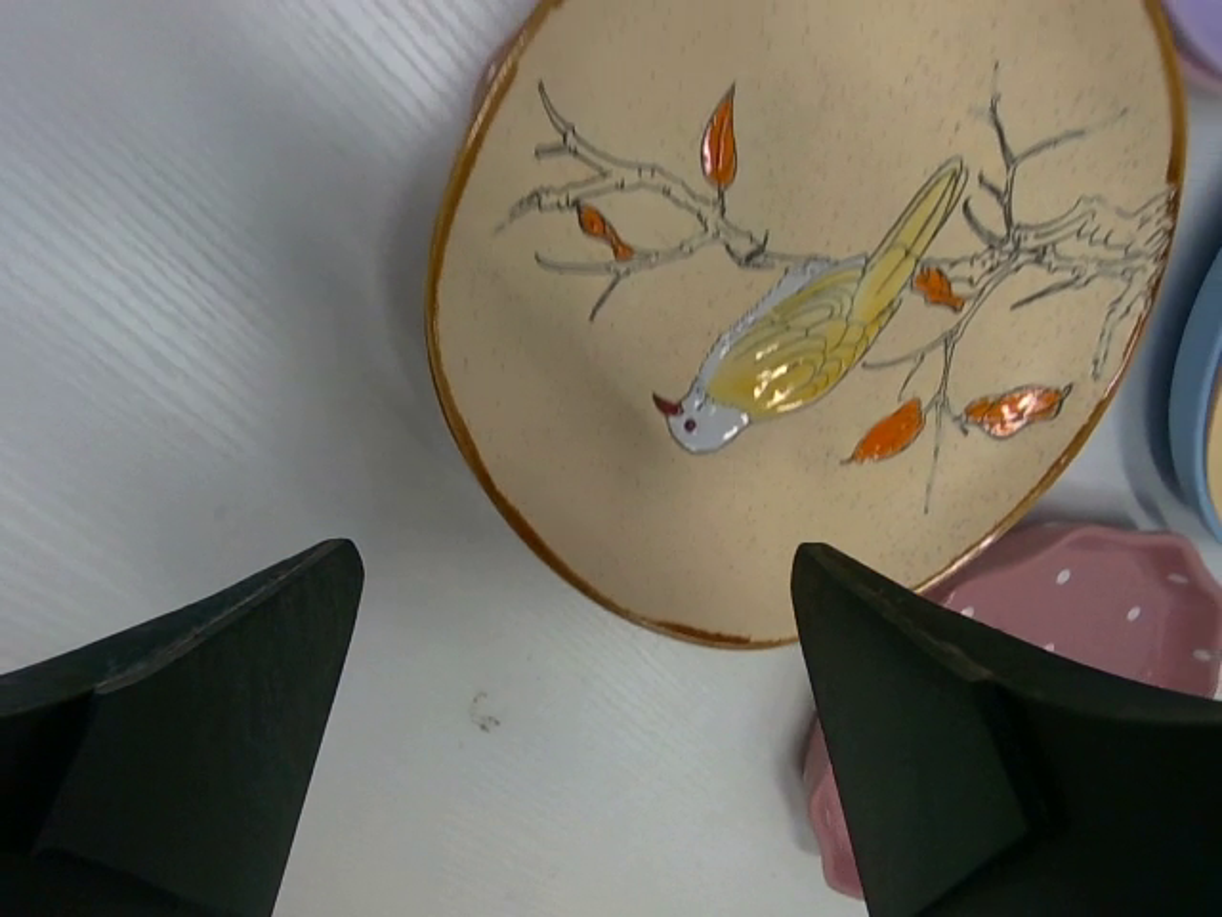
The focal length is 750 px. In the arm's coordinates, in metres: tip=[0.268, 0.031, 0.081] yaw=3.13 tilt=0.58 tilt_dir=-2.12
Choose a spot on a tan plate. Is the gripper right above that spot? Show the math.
Tan plate: pixel (802, 287)
Where the gripper would land: (534, 484)
Offset right in the image ≈ 0.075 m
Offset up in the image ≈ 0.042 m
Image right, in the arm's axes = (cos(yaw), sin(yaw)) = (cos(3.13), sin(3.13)) = (-1.000, 0.012)
Image up, in the arm's axes = (-sin(yaw), cos(yaw)) = (-0.012, -1.000)
Move = offset right × image right + offset up × image up = 0.075 × (-1.000, 0.012) + 0.042 × (-0.012, -1.000) = (-0.076, -0.041) m
New position = tip + move = (0.268, 0.031) + (-0.076, -0.041) = (0.192, -0.010) m
Length of the move = √((-0.076)² + (-0.041)²) = 0.086 m
Lined up (within 0.02 m)? 0.086 ≥ 0.02, so no
